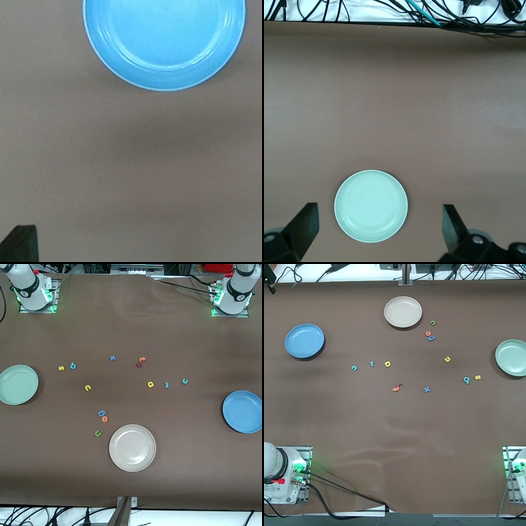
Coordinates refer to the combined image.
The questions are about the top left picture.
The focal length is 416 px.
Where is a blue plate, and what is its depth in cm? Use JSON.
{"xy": [163, 8], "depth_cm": 52.3}
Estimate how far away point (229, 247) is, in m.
0.610
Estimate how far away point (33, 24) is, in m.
0.527
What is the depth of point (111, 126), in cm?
56.1
